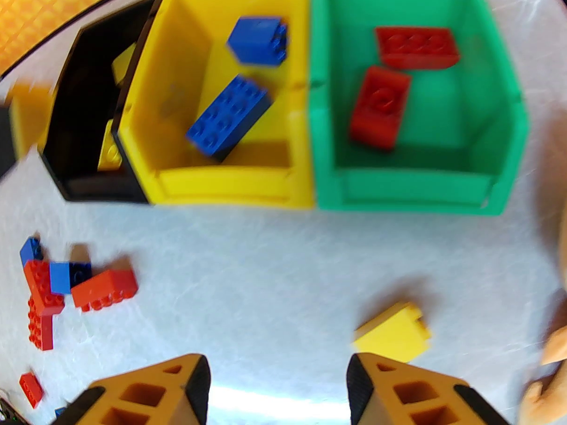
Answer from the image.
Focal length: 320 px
If I tell you to grab whichever is farther right in the image, which do you take, the blue brick at pixel (233, 113) or the red lego at pixel (376, 118)?
[A] the red lego [B] the blue brick
[A] the red lego
Which direction, left or right, would a camera pan that heads toward the green bin at pixel (455, 158)?
[A] left [B] right
[B] right
From the camera's perspective, should a hand pushing the red lego at pixel (376, 118) sideways toward the gripper start on its right or left side?
[A] left [B] right
[B] right
